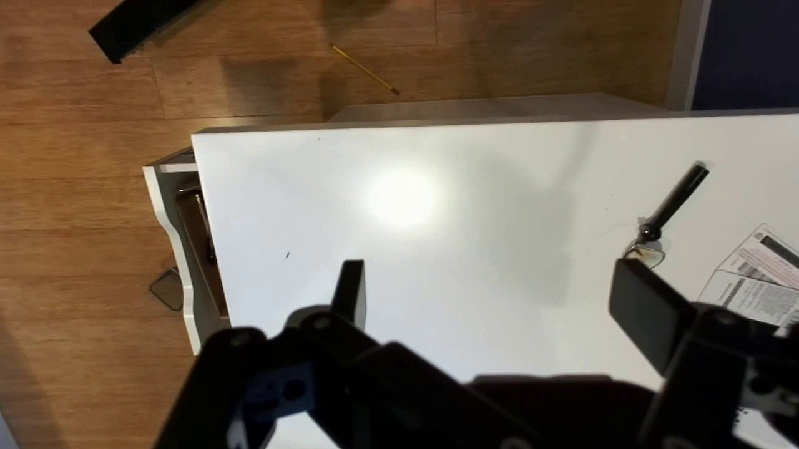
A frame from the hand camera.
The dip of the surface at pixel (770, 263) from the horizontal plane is 2°.
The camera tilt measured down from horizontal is 68°.
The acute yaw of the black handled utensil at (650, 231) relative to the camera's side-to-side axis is 60°.
